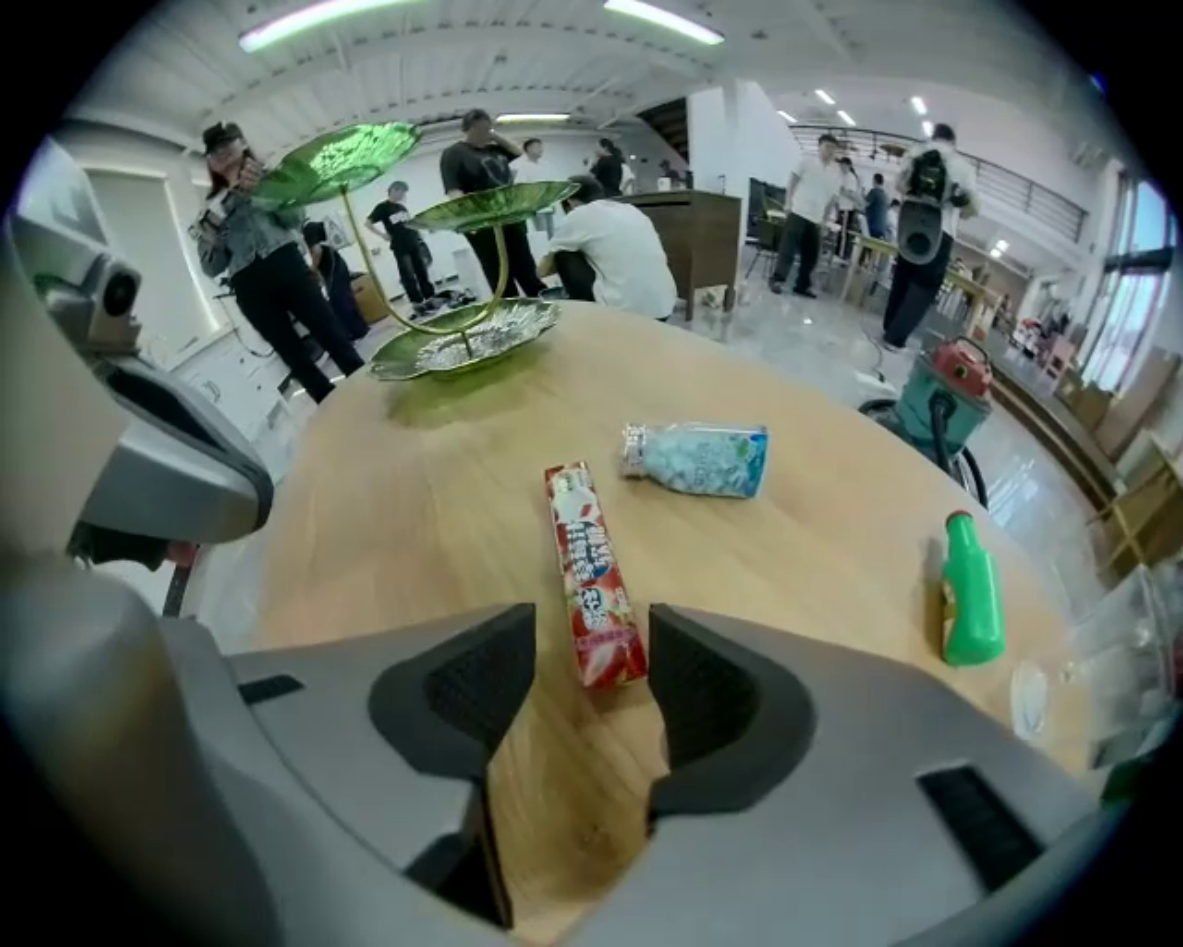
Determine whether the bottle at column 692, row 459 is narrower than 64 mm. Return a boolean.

true

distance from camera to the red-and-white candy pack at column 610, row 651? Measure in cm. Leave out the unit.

11.0

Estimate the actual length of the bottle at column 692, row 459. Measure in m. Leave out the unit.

0.079

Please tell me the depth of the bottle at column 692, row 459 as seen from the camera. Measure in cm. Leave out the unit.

14.7

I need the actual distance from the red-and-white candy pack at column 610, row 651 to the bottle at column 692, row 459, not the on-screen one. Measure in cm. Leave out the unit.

10.4

